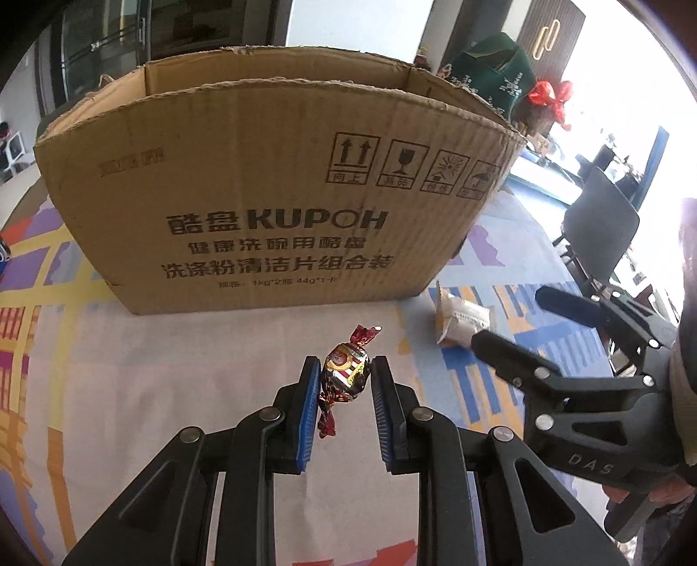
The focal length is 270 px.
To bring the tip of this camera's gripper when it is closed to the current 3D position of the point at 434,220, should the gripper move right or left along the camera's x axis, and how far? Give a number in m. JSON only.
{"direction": "right", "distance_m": 0.047}

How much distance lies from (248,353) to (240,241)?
0.080 meters

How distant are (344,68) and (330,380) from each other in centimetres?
22.4

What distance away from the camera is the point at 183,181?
83 mm

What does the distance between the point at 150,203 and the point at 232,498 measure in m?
0.110

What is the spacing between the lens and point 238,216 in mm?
107

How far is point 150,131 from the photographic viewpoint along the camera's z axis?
0.198 ft

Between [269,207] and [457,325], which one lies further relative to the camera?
[457,325]

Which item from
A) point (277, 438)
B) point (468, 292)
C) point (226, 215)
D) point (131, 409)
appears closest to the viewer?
point (277, 438)

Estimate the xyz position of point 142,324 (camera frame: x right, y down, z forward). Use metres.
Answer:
(-0.152, 0.021, 0.158)

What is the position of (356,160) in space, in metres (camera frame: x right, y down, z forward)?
(0.004, -0.052, 0.094)

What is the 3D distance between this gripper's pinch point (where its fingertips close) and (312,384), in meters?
0.039

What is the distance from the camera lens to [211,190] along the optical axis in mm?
91

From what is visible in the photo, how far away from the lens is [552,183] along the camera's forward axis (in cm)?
196.8

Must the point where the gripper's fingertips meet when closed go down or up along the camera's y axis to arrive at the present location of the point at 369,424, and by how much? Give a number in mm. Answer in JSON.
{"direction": "down", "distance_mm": 47}

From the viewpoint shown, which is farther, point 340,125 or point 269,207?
point 269,207

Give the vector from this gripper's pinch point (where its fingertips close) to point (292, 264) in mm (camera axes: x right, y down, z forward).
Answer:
(-29, -52, 14)

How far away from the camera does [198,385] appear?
147 mm

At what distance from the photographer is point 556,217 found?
2.050 metres

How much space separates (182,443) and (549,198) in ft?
11.262

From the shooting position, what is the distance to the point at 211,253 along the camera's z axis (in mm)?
123

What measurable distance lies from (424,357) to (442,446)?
133mm

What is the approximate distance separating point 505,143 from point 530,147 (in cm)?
258.0

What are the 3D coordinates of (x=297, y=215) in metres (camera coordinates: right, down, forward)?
(-0.021, -0.036, 0.114)

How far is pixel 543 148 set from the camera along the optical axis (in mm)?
1729

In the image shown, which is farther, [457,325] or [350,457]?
[457,325]

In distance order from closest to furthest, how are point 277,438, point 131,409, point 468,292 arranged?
point 277,438 < point 131,409 < point 468,292
